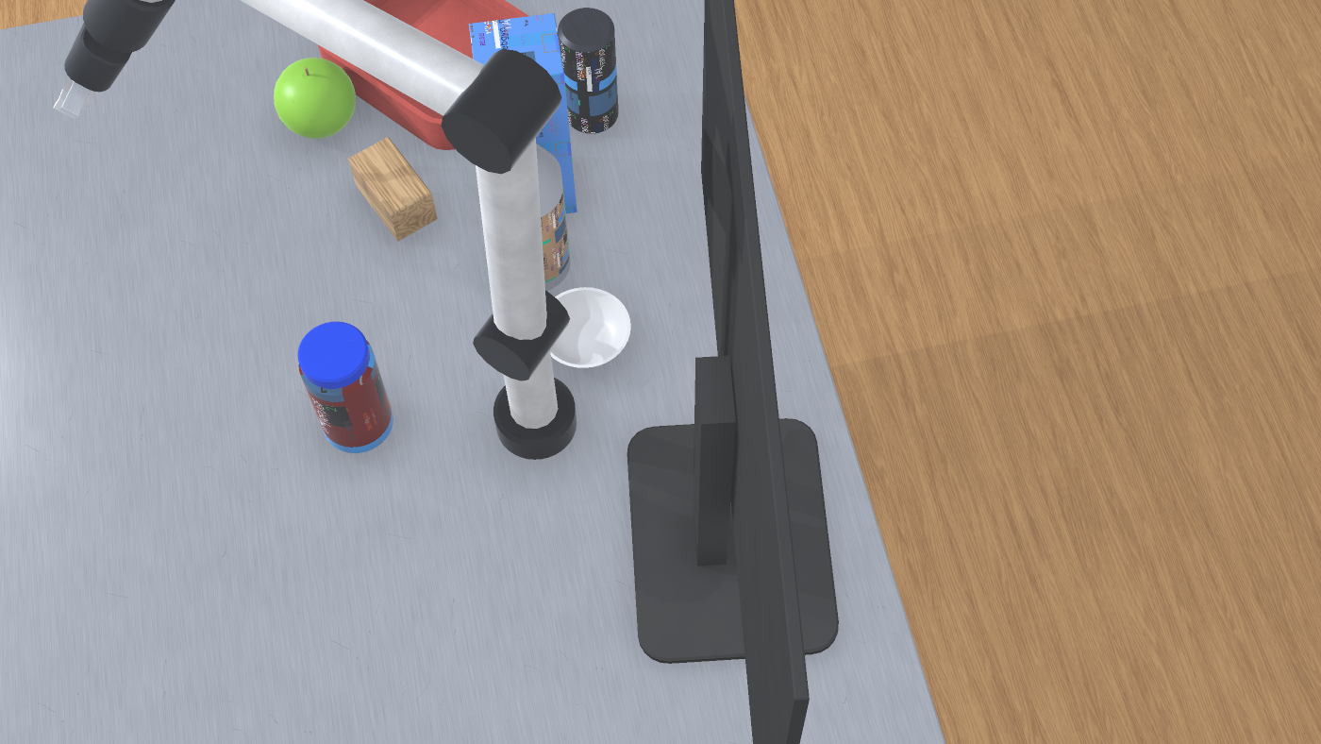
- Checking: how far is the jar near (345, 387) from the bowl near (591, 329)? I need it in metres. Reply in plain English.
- The distance from the jar near (345, 387) to the bowl near (591, 329) is 0.26m.
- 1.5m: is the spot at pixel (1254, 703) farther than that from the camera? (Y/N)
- Y.
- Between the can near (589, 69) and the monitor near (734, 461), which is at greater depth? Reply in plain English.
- Of the two, the can near (589, 69) and the monitor near (734, 461), the farther is the can.
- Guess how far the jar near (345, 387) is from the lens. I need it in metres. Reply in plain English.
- The jar near (345, 387) lies at roughly 1.43m from the camera.
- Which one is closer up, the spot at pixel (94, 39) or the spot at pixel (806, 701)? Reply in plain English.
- Checking the spot at pixel (94, 39) against the spot at pixel (806, 701), the one with less depth is the spot at pixel (806, 701).
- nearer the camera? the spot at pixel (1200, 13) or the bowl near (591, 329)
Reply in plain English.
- Between the spot at pixel (1200, 13) and the bowl near (591, 329), the one that comes first in depth is the bowl near (591, 329).
